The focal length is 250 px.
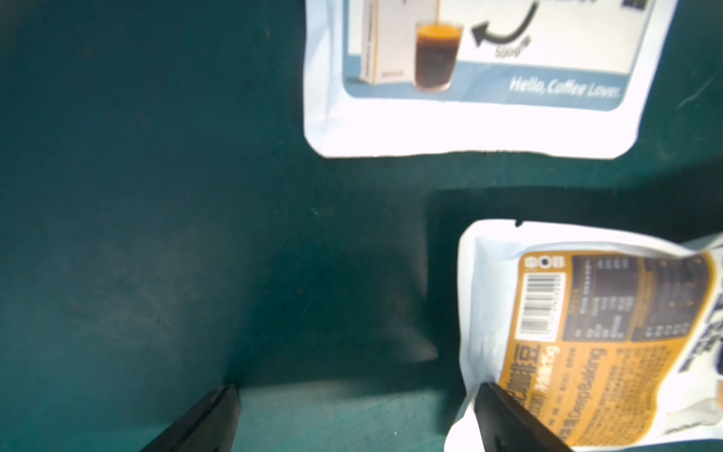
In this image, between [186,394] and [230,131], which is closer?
[230,131]

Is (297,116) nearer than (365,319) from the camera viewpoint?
Yes

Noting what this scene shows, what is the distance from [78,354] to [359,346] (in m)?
0.095

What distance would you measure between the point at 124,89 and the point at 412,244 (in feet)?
0.293

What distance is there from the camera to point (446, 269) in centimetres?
8.7

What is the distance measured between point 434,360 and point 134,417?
0.375 feet

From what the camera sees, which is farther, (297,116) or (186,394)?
(186,394)

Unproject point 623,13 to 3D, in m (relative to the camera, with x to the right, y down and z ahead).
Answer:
(0.068, -0.054, 0.065)

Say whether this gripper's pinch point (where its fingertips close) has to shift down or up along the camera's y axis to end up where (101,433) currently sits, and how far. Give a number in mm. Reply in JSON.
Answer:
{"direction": "down", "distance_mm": 19}

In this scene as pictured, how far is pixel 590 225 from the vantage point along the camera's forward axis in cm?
8.7

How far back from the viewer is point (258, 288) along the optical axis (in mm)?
84

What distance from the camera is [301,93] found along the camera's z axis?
0.068m

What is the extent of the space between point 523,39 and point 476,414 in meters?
0.107

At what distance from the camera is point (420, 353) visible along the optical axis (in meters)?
0.097

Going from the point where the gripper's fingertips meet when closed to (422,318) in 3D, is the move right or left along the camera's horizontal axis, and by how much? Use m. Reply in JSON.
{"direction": "right", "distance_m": 0.023}

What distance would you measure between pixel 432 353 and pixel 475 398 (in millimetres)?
19

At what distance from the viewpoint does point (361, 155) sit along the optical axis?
73 millimetres

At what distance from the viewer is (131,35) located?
0.062 meters

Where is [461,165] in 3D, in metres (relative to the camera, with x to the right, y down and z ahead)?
(0.031, -0.020, 0.077)

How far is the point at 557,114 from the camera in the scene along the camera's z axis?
7.2 cm

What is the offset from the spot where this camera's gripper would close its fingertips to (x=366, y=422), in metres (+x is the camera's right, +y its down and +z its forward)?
(0.003, 0.022, 0.009)

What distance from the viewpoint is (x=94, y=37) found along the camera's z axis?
6.2cm

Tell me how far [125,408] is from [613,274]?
0.166 meters

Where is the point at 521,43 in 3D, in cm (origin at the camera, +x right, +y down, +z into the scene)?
(4.2, -4.6, 6.5)

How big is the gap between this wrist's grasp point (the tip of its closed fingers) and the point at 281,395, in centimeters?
3.0
